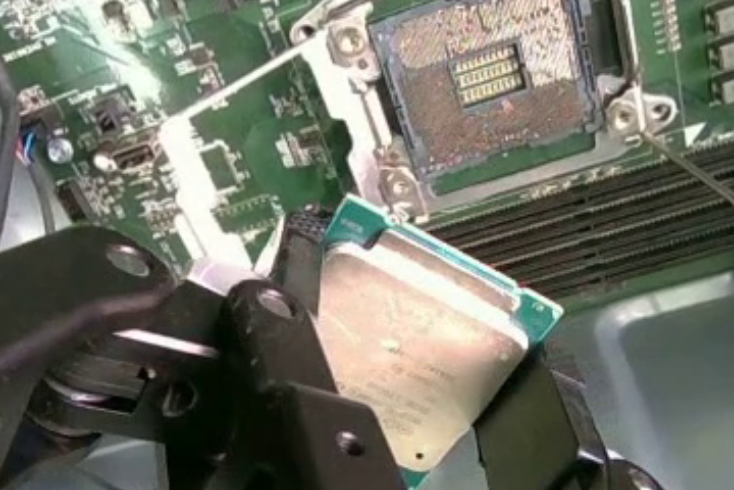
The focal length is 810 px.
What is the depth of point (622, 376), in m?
0.258
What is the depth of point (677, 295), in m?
0.279
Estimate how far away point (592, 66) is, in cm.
23.6
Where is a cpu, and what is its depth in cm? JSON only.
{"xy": [416, 352], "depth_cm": 14.8}
